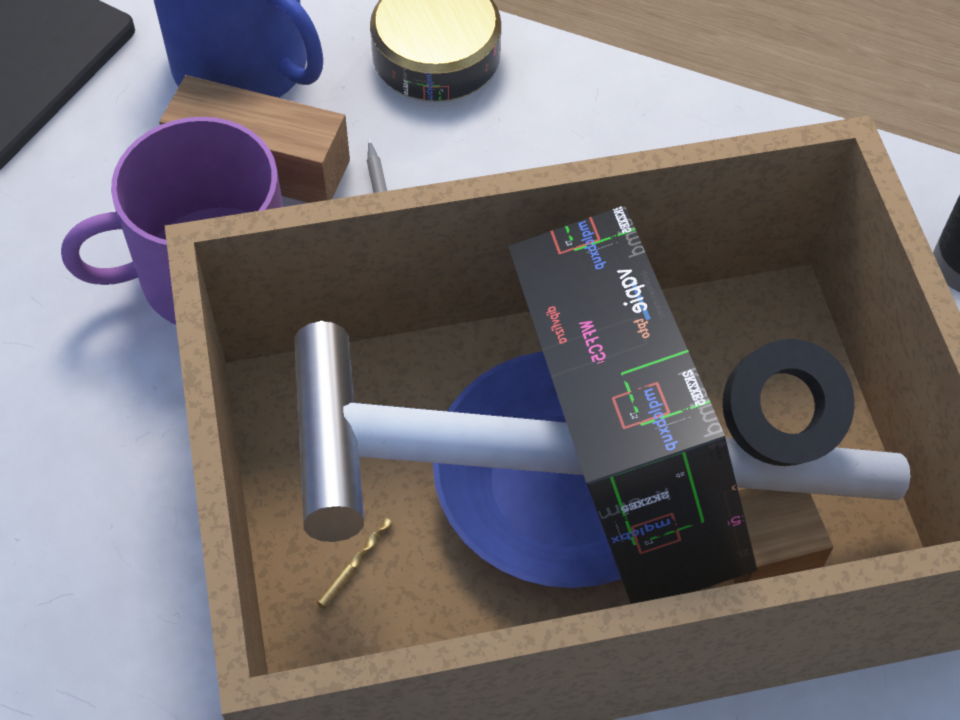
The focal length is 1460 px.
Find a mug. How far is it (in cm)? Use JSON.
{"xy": [241, 43], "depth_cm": 89.5}
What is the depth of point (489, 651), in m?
0.629
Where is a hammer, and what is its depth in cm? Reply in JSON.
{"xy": [490, 444], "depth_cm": 68.5}
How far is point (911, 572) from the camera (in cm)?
65.0
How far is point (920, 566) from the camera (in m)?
0.651
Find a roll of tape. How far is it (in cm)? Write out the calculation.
Location: (824, 391)
Edges: (760, 347), (816, 459)
Apparent span = √((816 - 760)² + (459 - 347)²) = 125 px
Real span ≈ 6.1 cm
Distance from the camera = focal length · real span / apparent span = 1460 · 6.1 / 125 = 71.2 cm
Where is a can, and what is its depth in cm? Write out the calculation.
Location: (435, 46)
Edges: (372, 50), (500, 50)
Apparent span = 500 - 372 = 128 px
Real span ≈ 8.2 cm
Distance from the camera = focal length · real span / apparent span = 1460 · 8.2 / 128 = 93.5 cm
